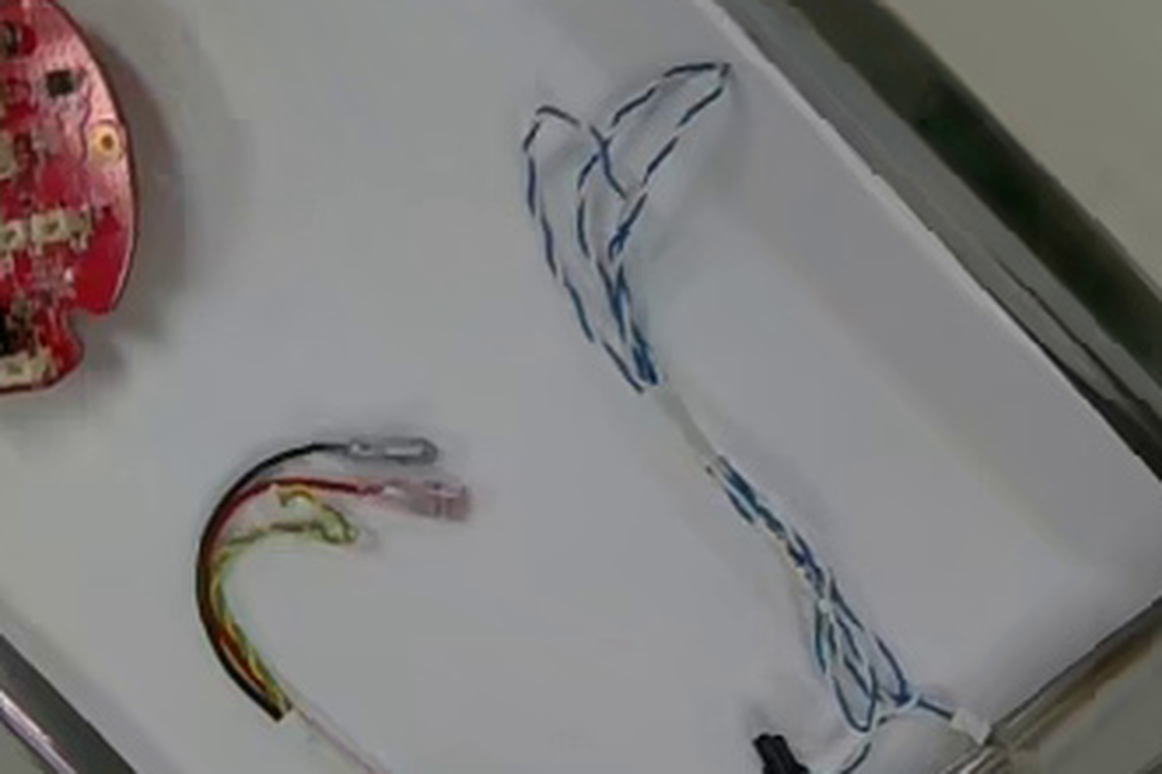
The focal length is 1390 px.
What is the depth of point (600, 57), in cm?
27.1
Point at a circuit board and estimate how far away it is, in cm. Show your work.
Position in the image: (54, 169)
Opposite edges: (55, 383), (56, 5)
Apparent span = √((56 - 55)² + (383 - 5)²) = 378 px
True span ≈ 7.5 cm
Depth = focal length · true span / apparent span = 1390 · 7.5 / 378 = 27.6 cm
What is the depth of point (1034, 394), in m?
0.272
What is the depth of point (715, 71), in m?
0.269
